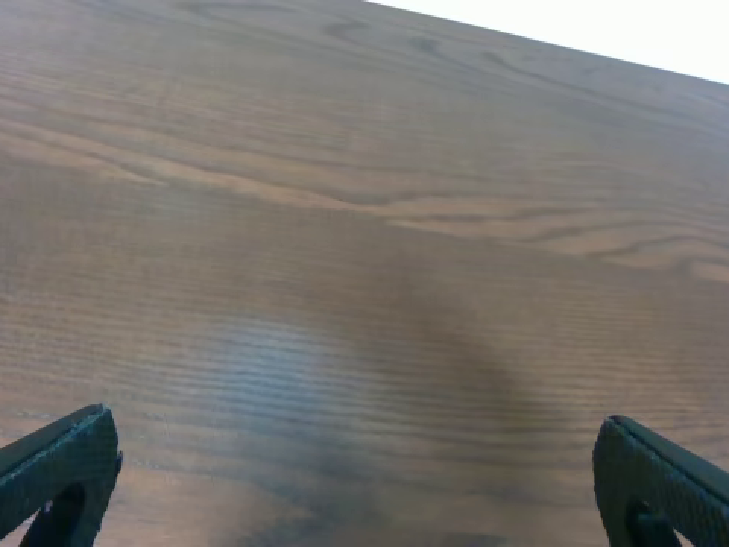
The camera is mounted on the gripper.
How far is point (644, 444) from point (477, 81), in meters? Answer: I get 0.445 m.
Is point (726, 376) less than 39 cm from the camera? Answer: yes
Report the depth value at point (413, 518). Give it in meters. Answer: Somewhere near 0.208 m.
